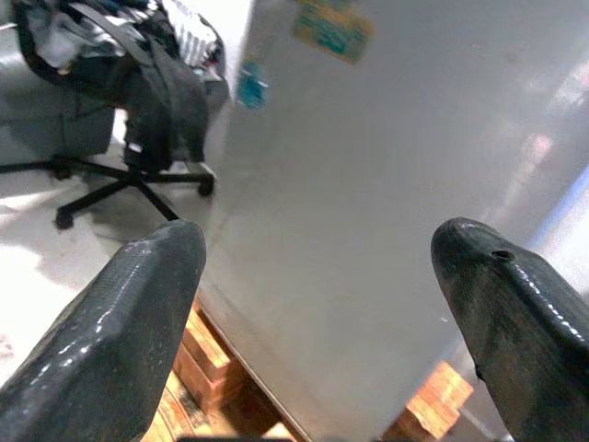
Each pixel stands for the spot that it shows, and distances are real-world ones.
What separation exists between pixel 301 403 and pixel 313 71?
50.1 cm

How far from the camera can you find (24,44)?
0.897 m

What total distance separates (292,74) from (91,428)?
0.462 meters

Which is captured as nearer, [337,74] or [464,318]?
[464,318]

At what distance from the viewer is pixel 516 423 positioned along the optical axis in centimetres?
6.5

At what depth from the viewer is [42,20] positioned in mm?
846

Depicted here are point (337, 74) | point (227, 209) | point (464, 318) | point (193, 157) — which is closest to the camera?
point (464, 318)

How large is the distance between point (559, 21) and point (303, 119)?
269 millimetres

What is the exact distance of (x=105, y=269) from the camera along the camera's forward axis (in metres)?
0.070

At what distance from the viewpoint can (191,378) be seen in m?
0.797

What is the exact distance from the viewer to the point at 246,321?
2.188 ft

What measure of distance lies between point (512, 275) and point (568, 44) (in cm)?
29.8

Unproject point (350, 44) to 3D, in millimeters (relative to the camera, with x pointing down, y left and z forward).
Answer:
(-185, -60, 398)

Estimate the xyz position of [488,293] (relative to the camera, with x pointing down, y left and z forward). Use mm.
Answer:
(15, -40, 76)

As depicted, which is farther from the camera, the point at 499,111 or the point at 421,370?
the point at 421,370

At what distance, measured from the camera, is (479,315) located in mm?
78

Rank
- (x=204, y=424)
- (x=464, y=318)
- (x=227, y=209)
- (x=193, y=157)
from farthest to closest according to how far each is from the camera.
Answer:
(x=193, y=157) → (x=204, y=424) → (x=227, y=209) → (x=464, y=318)

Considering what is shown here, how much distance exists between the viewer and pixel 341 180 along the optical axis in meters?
0.449

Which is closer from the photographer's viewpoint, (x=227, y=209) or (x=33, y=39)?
(x=227, y=209)

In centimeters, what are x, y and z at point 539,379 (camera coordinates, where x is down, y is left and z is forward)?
(2.7, -4.1, 6.2)

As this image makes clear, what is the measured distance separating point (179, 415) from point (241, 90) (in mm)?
670

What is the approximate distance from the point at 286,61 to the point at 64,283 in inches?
33.61

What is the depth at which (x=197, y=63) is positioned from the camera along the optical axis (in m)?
1.123
